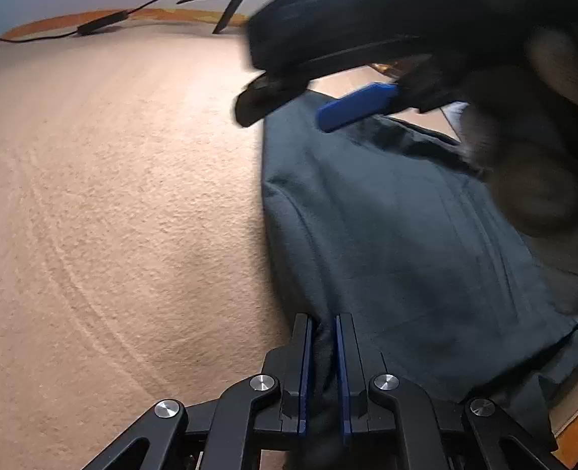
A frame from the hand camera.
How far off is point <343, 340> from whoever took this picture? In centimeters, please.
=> Roughly 9.5cm from the viewpoint.
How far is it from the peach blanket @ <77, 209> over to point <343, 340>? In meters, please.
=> It's about 0.162m.
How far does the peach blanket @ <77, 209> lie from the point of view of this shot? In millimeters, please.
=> 152mm from the camera.
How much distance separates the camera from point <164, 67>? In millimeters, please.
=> The camera is 265mm from point <164, 67>.
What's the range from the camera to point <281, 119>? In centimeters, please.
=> Estimated at 22.3cm.
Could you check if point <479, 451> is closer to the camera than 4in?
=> yes
